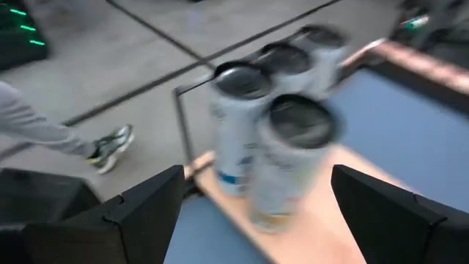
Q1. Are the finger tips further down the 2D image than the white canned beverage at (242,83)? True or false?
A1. True

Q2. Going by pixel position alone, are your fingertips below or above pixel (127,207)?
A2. Above

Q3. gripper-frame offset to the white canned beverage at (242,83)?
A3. 0.6 cm left, 2.8 cm up and 10.5 cm forward

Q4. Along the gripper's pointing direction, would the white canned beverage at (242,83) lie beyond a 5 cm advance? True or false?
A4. True

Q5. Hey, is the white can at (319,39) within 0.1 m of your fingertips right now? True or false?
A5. False

